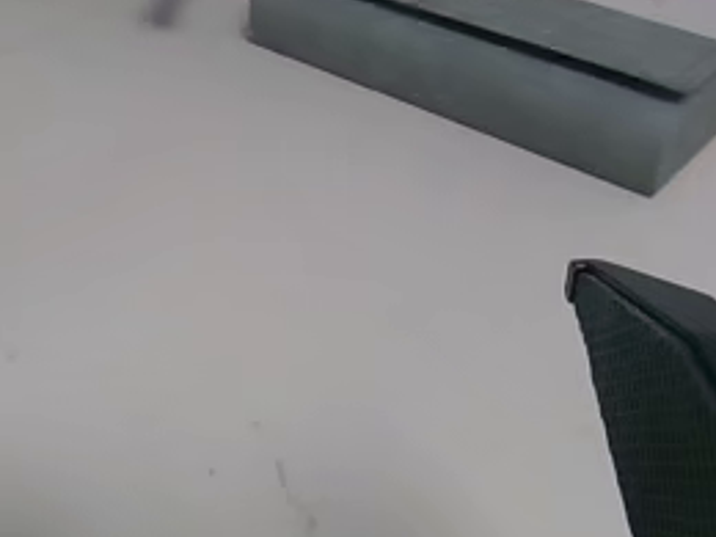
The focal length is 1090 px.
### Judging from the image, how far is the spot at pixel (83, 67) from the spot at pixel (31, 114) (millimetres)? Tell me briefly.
Straight line: 35 mm.

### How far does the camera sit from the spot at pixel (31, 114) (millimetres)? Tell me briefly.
Roughly 352 mm from the viewpoint.

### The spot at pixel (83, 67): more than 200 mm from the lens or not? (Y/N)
Y

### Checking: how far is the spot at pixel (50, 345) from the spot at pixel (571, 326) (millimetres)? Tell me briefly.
Straight line: 134 mm.

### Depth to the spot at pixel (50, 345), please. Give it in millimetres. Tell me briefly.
Roughly 266 mm.

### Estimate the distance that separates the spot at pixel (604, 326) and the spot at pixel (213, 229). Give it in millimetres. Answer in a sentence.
It's about 199 mm.

